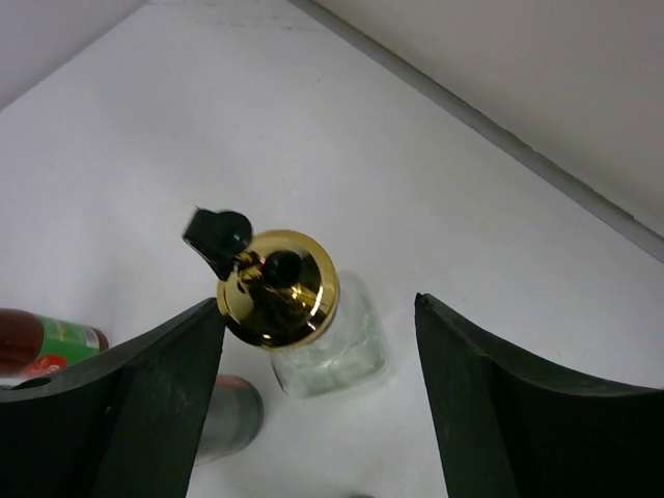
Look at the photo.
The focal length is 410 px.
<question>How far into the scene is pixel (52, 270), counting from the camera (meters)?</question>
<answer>It's roughly 0.439 meters from the lens.</answer>
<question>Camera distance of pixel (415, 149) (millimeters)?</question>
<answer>Roughly 428 millimeters.</answer>
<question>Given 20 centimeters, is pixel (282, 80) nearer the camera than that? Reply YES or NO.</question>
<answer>NO</answer>
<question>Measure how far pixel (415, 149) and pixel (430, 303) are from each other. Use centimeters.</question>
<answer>Looks like 32.4 centimeters.</answer>
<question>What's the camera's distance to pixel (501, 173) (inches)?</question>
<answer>Looks like 16.0 inches.</answer>
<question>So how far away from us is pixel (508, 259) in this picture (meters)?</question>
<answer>0.375 meters from the camera.</answer>
